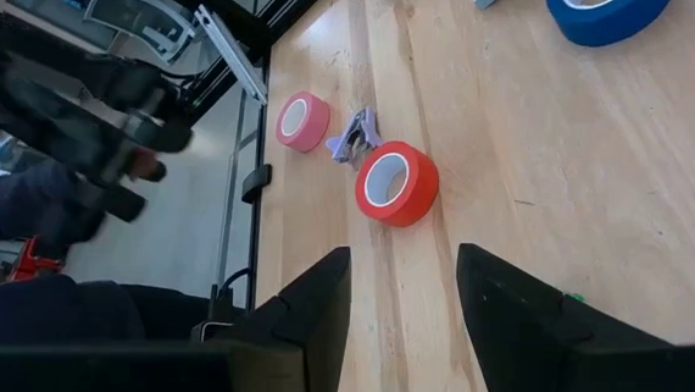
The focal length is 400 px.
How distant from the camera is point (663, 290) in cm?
17.2

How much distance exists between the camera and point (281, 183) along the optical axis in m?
0.448

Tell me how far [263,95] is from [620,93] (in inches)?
17.16

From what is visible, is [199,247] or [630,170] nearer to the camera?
[630,170]

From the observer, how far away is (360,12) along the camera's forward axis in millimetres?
440

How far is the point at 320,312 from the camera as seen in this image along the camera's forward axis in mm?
68

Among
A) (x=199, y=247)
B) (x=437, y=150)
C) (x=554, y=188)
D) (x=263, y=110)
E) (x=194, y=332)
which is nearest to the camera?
(x=554, y=188)

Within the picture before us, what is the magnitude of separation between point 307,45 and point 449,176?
0.316 m

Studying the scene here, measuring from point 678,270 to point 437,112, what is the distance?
187 millimetres

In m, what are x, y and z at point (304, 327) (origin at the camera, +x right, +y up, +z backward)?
(-0.007, -0.021, -0.063)

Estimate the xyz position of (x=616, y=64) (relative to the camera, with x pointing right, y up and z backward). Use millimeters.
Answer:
(154, 75, -218)

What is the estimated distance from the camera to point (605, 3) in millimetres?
209

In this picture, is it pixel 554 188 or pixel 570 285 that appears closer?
pixel 570 285

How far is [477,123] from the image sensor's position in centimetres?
27.6

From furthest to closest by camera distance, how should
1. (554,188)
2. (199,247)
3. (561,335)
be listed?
(199,247) > (554,188) > (561,335)

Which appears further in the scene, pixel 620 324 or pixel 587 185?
pixel 587 185

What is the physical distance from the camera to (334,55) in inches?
17.79

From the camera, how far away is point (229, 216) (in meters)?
2.416

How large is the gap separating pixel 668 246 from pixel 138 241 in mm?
3927

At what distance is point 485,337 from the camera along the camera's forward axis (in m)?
0.085

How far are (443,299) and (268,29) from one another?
0.479 m

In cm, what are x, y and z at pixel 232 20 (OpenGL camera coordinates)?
(-15.9, 24.4, -55.2)

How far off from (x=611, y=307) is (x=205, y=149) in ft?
10.458
